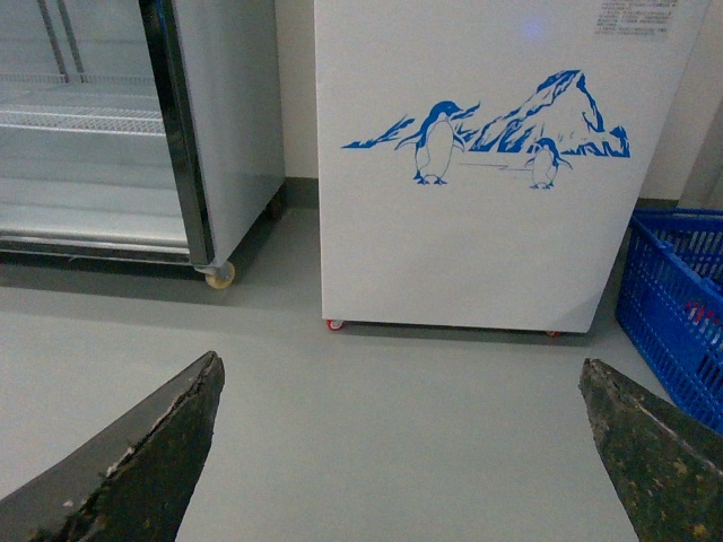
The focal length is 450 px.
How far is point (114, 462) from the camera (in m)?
0.066
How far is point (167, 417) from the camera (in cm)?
7.6
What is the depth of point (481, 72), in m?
0.598
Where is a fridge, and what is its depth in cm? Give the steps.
Location: (475, 169)
Endpoints: (319, 166), (647, 166)
Size in the image = 647 - 319 = 328 px
Real size ≈ 48.1 cm
Depth = focal length * real size / size in the image = 450 * 48.1 / 328 = 66.0 cm
